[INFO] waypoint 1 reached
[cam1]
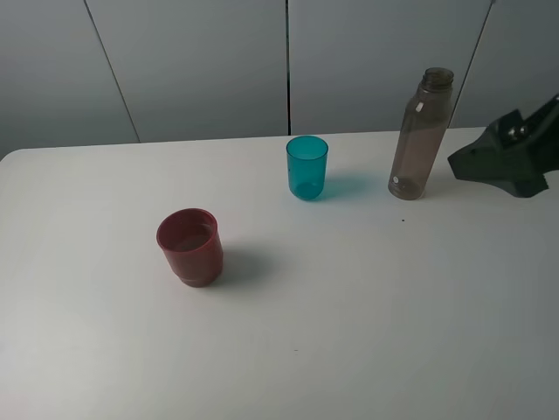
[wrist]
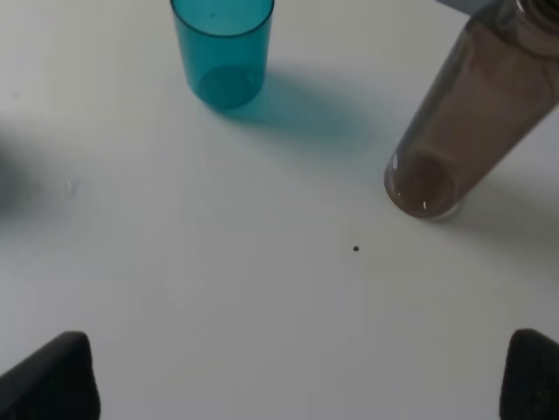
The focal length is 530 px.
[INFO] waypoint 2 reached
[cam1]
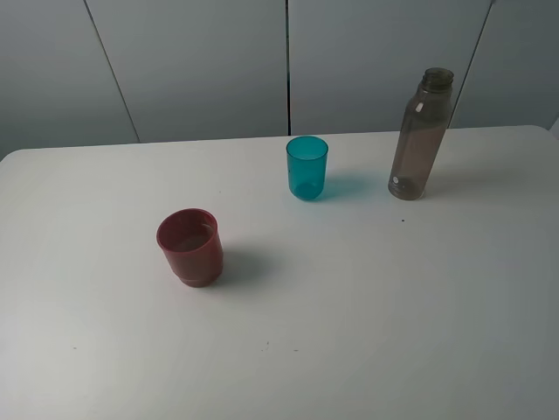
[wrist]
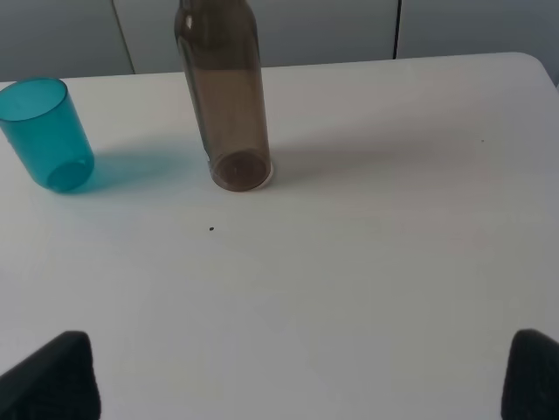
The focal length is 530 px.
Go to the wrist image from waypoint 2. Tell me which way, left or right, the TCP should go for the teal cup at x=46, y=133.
left
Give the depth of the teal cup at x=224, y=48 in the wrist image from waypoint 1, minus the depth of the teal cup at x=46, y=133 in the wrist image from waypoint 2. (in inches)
-4.7
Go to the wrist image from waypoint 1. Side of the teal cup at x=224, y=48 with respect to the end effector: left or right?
left
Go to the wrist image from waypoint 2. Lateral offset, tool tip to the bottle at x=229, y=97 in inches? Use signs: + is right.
-1.4
